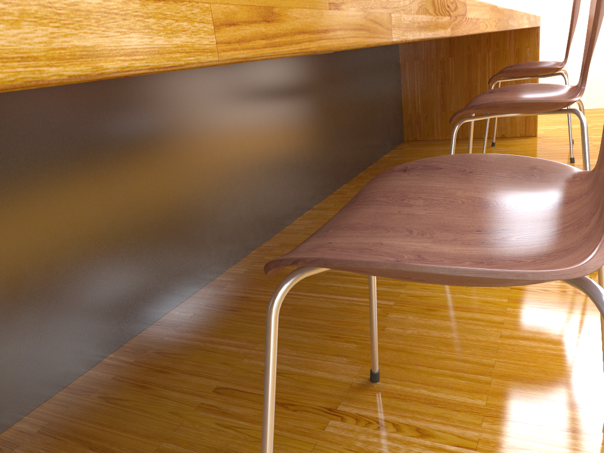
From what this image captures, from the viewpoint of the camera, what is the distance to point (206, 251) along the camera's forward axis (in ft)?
4.62

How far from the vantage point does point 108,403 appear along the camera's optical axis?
0.95 meters

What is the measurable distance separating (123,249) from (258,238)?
1.87 ft

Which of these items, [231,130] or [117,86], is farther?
[231,130]

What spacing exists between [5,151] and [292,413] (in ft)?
2.15

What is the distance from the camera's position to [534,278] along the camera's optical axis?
0.36 metres

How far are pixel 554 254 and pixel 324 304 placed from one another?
818mm

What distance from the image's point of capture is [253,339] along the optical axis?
1109mm

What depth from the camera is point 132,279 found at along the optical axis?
1166 millimetres

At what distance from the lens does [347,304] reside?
1.21m

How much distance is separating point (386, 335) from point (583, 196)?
1.94 ft

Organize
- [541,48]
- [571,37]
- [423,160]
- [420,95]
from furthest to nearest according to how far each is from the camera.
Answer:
[541,48] > [420,95] > [571,37] > [423,160]

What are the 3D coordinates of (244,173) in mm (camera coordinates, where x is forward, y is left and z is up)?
(1563, 172, 159)

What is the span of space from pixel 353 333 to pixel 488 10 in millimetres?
657

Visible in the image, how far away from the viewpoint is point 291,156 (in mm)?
1828

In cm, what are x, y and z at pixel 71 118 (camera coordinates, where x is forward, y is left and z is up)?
(101, 44, 21)

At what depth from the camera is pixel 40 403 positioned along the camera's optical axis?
38.2 inches

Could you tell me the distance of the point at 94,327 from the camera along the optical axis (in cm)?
108

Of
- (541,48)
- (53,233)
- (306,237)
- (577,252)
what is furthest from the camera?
(541,48)

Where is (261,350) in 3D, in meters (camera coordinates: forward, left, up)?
(1.06, 0.08, -0.25)

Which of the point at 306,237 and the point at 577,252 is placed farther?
the point at 306,237

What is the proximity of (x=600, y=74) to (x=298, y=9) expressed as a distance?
12.4ft

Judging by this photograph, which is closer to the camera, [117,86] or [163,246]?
[117,86]
